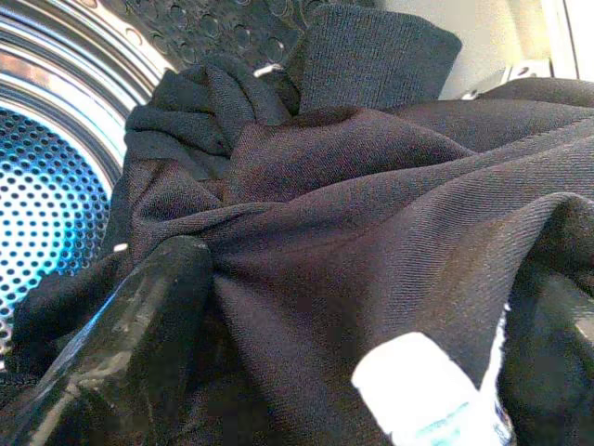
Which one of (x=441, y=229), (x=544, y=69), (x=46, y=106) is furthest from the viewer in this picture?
(x=46, y=106)

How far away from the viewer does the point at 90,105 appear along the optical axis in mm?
487

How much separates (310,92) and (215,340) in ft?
0.279

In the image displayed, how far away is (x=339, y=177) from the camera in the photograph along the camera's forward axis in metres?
0.101

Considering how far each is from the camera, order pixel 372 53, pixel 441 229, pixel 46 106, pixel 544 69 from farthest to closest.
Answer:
1. pixel 46 106
2. pixel 544 69
3. pixel 372 53
4. pixel 441 229

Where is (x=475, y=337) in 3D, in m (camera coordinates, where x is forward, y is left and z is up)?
(0.060, -0.028, -0.019)

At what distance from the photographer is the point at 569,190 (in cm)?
7.5

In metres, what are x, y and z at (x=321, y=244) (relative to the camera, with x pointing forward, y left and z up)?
(0.088, -0.005, -0.006)

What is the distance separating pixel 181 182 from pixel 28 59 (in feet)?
1.618

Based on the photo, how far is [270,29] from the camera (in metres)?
0.356

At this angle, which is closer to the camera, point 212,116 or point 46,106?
point 212,116

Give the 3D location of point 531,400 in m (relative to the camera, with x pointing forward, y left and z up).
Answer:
(0.070, -0.043, -0.033)

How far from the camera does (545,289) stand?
0.070 m

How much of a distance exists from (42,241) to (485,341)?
570 mm

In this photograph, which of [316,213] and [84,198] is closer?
[316,213]

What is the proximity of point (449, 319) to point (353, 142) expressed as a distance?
5.3 centimetres

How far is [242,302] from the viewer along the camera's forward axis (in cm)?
8.8

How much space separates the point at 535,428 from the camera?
6.9 centimetres

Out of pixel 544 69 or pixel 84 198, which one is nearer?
pixel 544 69

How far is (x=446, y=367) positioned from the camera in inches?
2.29

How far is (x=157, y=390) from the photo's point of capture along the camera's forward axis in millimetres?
64

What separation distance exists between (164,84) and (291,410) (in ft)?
0.380

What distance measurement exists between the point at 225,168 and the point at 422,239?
7.2cm
